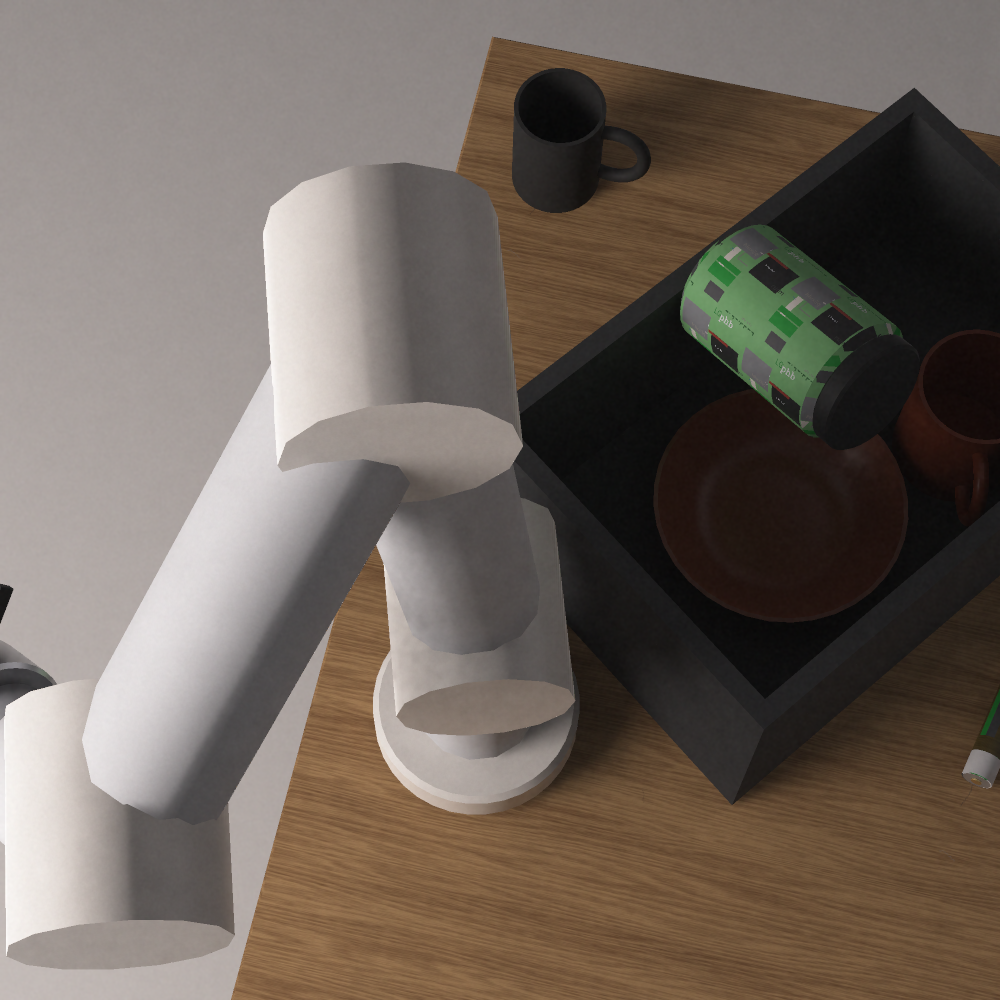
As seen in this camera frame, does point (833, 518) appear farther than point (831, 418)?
Yes

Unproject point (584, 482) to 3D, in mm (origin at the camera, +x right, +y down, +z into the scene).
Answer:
(59, -12, 1521)

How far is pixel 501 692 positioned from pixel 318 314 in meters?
0.389

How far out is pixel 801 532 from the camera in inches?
59.23

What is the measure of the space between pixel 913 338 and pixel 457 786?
0.471 meters

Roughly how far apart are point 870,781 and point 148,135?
139.0 centimetres

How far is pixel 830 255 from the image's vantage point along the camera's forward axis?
61.52 inches

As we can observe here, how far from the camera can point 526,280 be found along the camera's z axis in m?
1.586

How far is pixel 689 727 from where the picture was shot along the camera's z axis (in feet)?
4.600

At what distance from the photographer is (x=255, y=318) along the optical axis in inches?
95.42

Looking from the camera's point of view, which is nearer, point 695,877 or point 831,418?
point 831,418

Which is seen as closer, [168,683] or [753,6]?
[168,683]

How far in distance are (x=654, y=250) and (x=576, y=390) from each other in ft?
0.779

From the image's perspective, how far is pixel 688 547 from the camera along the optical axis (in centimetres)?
148.5

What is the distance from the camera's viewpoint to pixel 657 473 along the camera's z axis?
1.482 metres

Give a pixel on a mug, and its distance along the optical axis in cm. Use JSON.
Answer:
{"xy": [565, 119], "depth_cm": 160.4}

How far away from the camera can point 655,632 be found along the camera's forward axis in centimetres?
133.2

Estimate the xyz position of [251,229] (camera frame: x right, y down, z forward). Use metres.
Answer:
(-0.280, -0.305, 2.467)

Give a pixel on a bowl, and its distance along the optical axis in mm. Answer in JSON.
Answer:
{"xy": [777, 512], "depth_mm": 1510}
